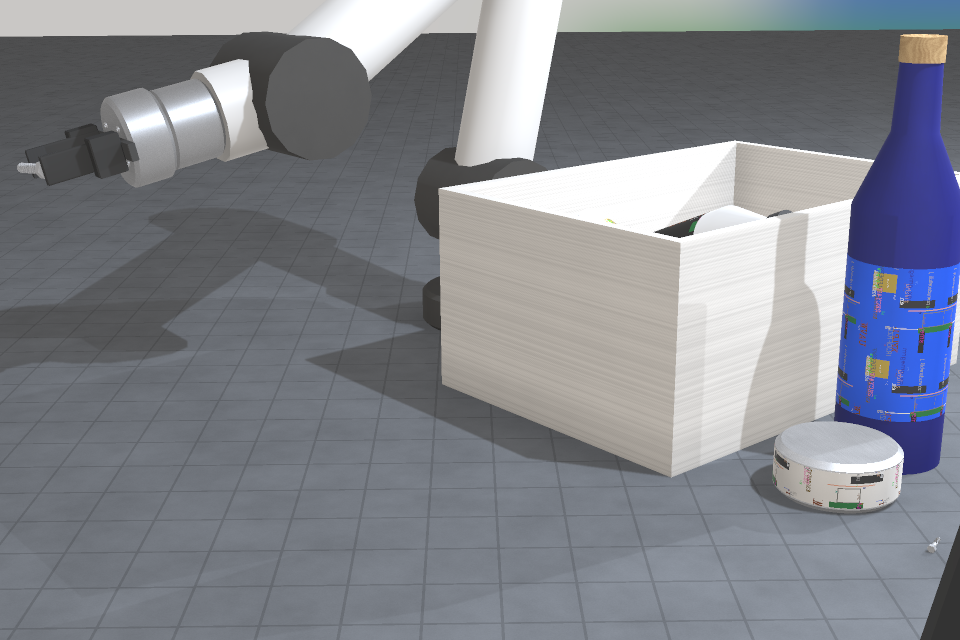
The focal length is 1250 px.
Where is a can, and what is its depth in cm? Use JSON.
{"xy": [837, 467], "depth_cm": 81.7}
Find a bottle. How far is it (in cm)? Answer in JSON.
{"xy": [904, 271], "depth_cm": 84.5}
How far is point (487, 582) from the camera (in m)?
0.741
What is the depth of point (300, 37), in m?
1.006
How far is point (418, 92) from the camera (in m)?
3.170
